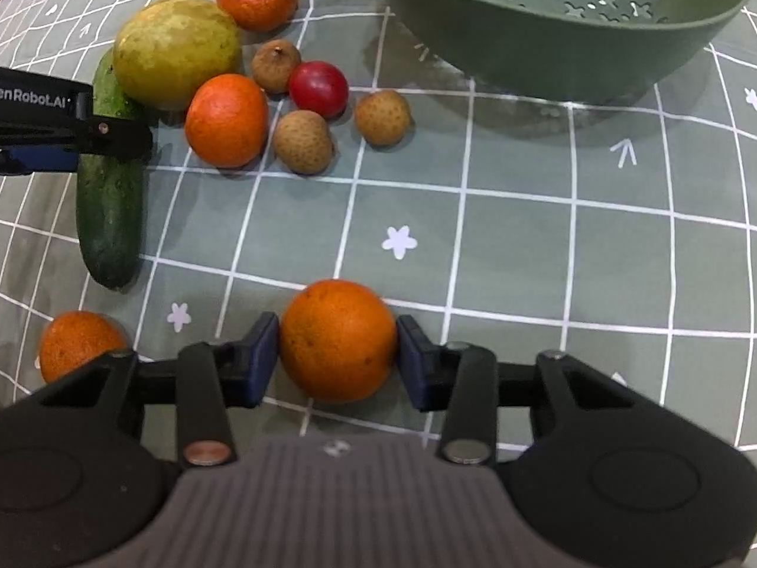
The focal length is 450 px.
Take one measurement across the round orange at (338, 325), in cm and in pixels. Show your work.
Physical size ≈ 4.3 cm
Endpoints: (338, 279), (338, 403)
Apparent size = 403 - 279 = 124 px
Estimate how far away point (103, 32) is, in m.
0.298
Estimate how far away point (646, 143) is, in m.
0.163
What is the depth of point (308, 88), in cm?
19.4
